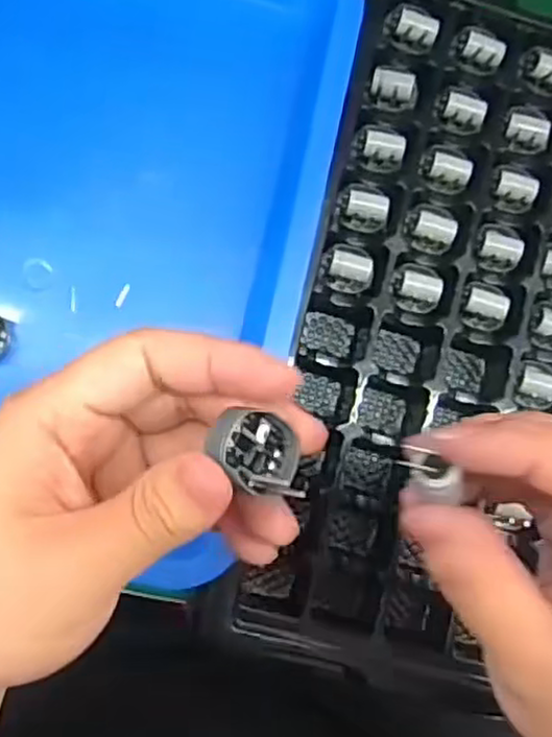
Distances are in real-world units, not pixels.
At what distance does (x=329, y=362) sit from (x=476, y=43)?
0.182 m

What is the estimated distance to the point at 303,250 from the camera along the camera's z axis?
14.31 inches

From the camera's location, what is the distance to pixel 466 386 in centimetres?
40.2

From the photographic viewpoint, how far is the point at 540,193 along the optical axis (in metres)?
0.395

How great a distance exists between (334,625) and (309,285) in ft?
0.553

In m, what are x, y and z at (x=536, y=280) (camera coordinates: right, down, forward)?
(0.134, -0.045, 0.386)

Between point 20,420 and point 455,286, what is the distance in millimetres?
245

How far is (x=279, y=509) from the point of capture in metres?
0.226

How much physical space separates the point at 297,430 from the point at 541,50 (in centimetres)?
28.9

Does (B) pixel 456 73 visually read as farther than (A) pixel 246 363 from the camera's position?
Yes

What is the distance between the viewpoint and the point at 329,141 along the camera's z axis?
368 millimetres

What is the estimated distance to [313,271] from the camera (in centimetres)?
36.3

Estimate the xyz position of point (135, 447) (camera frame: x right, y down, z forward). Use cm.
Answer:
(-4.8, 2.7, 24.4)

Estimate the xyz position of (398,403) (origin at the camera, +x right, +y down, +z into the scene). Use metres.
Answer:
(0.065, 0.020, 0.395)

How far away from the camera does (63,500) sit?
8.37 inches

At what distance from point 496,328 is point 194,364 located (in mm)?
228

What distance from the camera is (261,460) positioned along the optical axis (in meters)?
0.219

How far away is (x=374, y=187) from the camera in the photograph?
15.19 inches

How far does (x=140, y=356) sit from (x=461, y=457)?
0.318 feet
